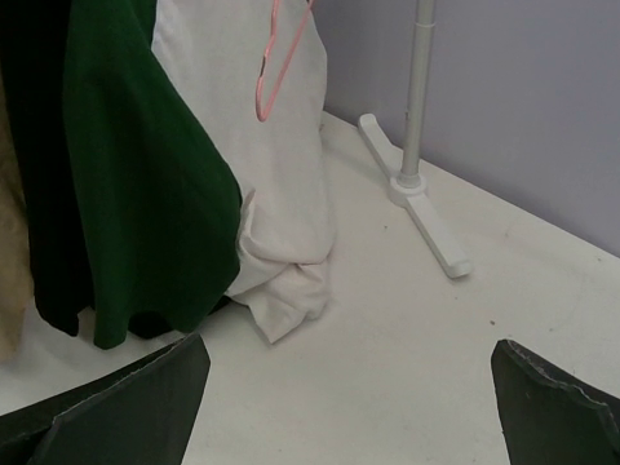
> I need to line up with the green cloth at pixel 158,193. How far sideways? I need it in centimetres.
I'd say 17.9 centimetres left.
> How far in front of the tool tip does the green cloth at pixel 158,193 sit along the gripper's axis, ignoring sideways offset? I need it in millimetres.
The green cloth at pixel 158,193: 261 millimetres.
